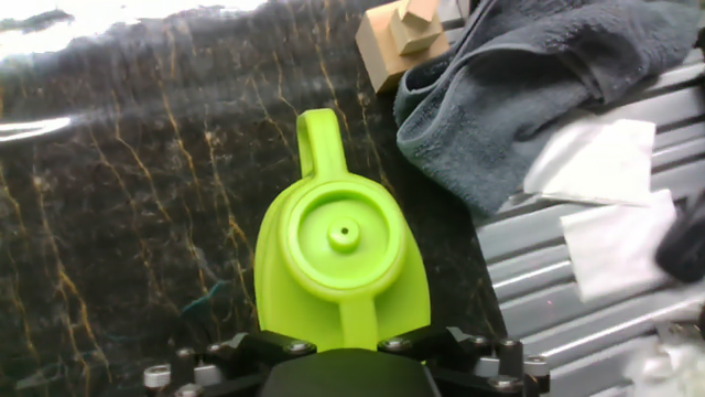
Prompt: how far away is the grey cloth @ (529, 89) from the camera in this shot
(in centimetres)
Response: 45.7 centimetres

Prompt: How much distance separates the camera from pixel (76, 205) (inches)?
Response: 17.0 inches

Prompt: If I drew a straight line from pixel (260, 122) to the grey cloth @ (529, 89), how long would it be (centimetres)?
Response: 24.9 centimetres

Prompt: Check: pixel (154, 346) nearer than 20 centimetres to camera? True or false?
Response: false

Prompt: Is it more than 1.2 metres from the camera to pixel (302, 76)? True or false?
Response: false

